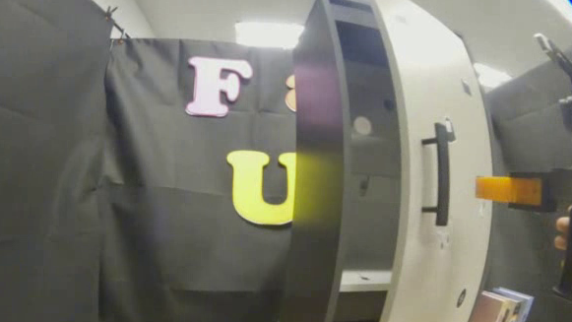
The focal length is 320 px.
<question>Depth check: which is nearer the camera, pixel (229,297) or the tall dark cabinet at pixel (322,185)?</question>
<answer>the tall dark cabinet at pixel (322,185)</answer>
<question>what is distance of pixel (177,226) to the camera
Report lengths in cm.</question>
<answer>101.8 cm</answer>
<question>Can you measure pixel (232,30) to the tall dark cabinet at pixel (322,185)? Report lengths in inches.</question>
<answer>121.3 in</answer>
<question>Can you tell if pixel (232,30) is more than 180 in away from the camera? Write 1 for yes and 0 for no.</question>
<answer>0</answer>
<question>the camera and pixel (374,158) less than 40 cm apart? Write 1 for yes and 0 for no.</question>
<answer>0</answer>
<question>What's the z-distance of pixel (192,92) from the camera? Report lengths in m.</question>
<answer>1.312 m</answer>
